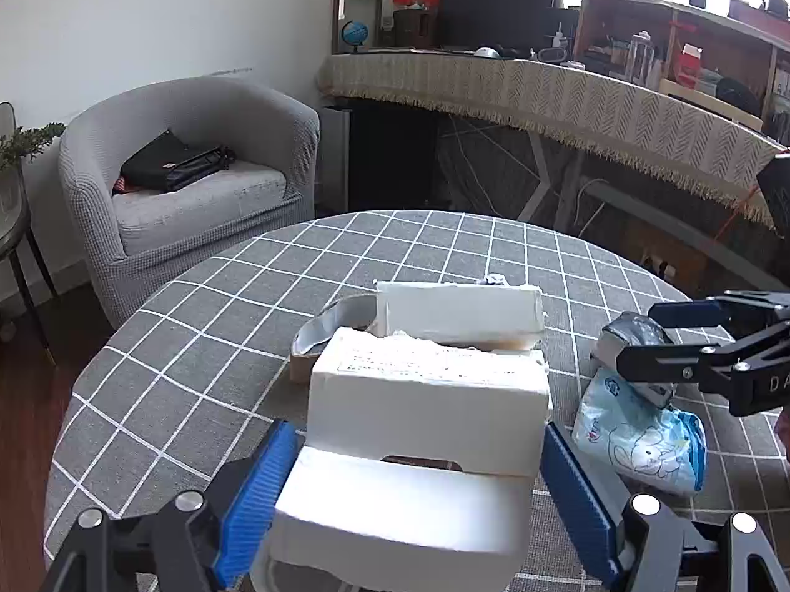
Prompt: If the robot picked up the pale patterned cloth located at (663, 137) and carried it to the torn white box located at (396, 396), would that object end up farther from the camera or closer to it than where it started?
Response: closer

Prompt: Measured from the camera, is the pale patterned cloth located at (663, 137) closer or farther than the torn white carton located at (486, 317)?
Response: farther

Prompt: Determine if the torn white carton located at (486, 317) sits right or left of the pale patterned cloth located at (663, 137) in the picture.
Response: left

